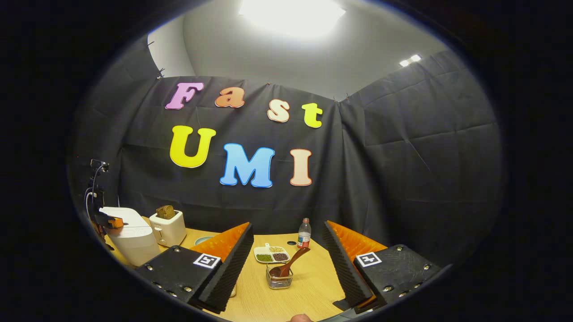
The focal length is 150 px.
Operator: Roughly how far is the point at <292, 79> from the small bottle near <305, 233> in the actual scene? (in centimeters)
Robot: 252.3
Operator: Roughly how far is the point at <395, 237> from the point at <258, 138> in the actual scene? (in centimeters)
Robot: 117.7
Operator: Roughly how far is the point at <305, 207> from the point at <230, 143> in the actual scene? (in centimeters)
Robot: 74.1
Operator: Roughly how far is the point at <321, 199> from the point at <379, 80> in the actual scene? (in centimeters)
Robot: 119.5
Operator: Depth check: which is nearer the camera, the point at <321, 199> or the point at <395, 237>?
Robot: point at <395, 237>
Operator: depth of the small bottle near <305, 233>
(in centimeters)
Robot: 60.7
